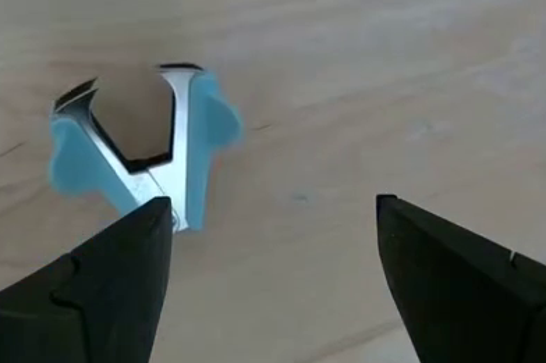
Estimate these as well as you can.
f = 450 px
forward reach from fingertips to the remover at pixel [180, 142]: 2.0 centimeters
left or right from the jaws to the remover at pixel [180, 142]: left
